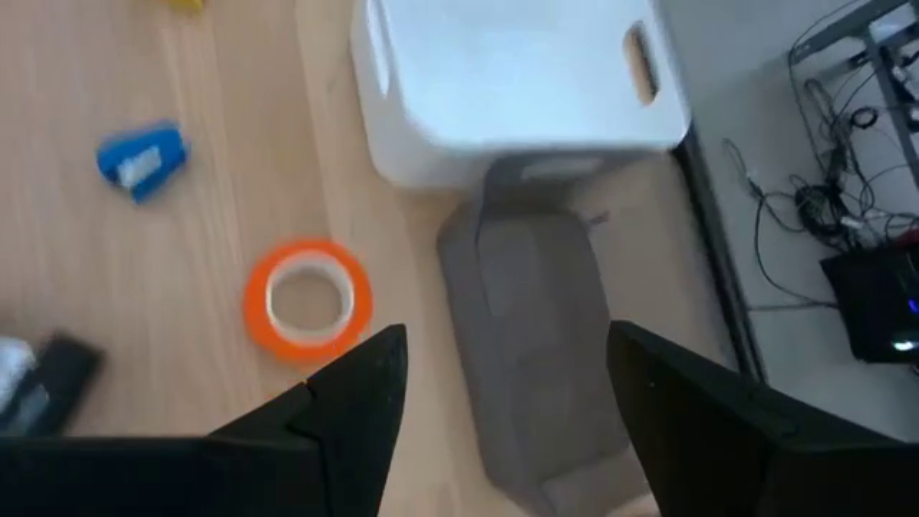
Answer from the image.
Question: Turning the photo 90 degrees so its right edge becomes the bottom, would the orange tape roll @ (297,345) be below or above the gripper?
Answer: above

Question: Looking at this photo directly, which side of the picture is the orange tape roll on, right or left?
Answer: left

